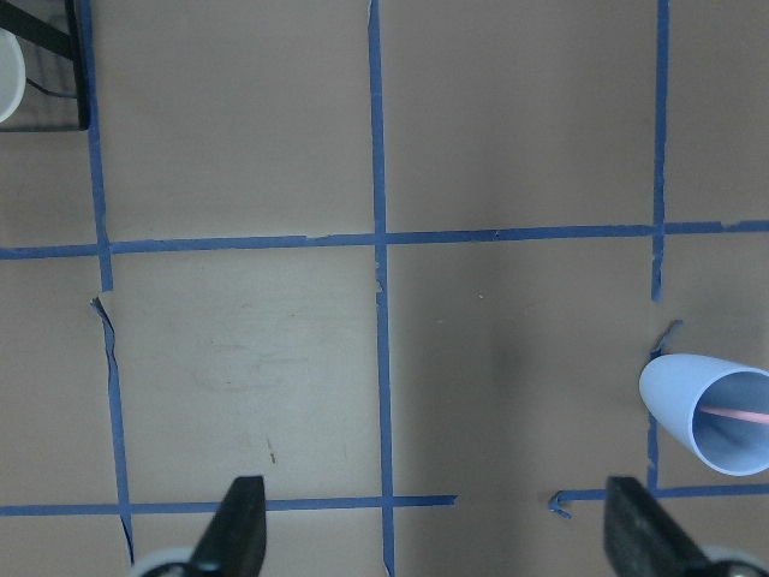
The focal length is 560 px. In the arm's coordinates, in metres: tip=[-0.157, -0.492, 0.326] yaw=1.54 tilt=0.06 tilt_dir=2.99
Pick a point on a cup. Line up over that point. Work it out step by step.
Cup: pixel (679, 384)
Spot straight below the gripper: (402, 334)
Error right in the picture ≈ 0.207 m
Error up in the picture ≈ -0.032 m
Picture right, in the arm's axes = (cos(yaw), sin(yaw)) = (cos(1.54), sin(1.54)) = (0.031, 1.000)
Picture up, in the arm's axes = (-sin(yaw), cos(yaw)) = (-1.000, 0.031)
Move = error right × picture right + error up × picture up = 0.207 × (0.031, 1.000) + (-0.032) × (-1.000, 0.031) = (0.038, 0.206) m
Goal = tip + move = (-0.157, -0.492) + (0.038, 0.206) = (-0.119, -0.286) m
Length of the move = √(0.038² + 0.206²) = 0.209 m
Lined up before the move (within 0.02 m)? 0.209 ≥ 0.02, so no
